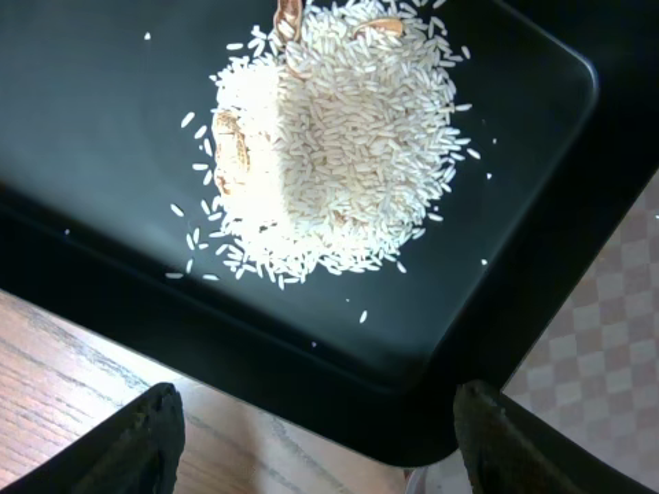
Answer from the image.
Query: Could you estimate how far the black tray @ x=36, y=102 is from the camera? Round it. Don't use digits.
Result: Seventeen centimetres
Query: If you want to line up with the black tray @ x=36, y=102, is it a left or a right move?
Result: Left
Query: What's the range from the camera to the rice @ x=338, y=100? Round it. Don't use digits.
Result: Seventeen centimetres
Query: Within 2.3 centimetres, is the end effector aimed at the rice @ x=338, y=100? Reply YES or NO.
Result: NO
